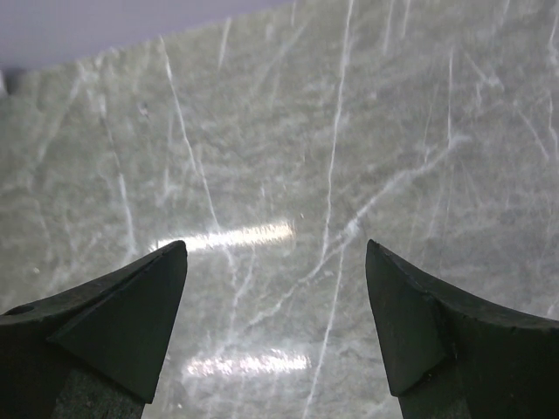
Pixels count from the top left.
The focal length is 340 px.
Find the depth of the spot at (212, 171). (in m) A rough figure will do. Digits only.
0.40
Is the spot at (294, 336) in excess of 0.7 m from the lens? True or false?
false
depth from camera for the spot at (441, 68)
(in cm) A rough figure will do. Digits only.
36
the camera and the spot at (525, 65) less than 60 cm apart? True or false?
true
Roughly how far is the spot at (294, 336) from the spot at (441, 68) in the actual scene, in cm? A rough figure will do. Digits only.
33
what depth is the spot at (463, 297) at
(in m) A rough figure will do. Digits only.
0.09
